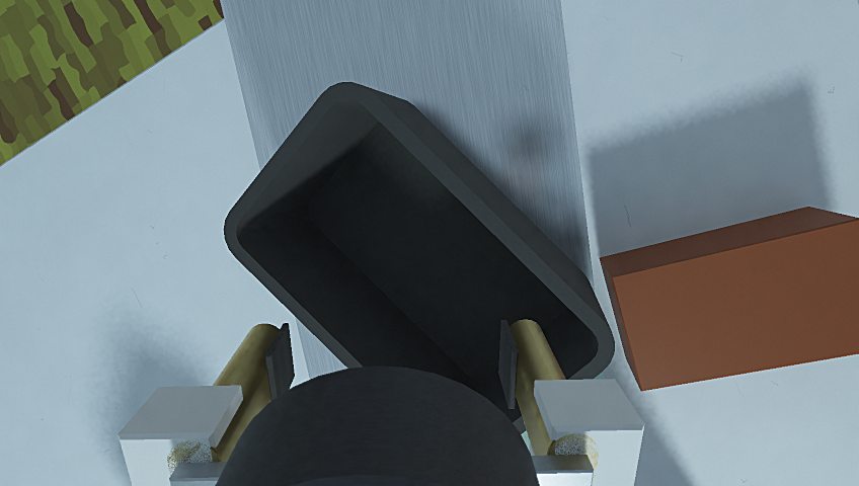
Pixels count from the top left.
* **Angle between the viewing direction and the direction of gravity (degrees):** 17
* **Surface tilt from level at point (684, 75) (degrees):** 0
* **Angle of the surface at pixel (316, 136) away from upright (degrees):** 0
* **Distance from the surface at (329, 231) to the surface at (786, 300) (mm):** 264
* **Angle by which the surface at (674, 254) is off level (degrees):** 90
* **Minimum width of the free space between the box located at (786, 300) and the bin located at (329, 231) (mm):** 9
